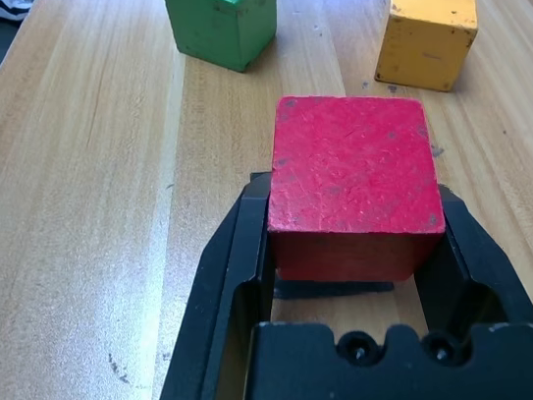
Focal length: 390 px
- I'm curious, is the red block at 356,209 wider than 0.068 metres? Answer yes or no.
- no
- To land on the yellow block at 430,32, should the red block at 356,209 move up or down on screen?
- up
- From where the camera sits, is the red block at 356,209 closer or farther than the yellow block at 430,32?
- closer
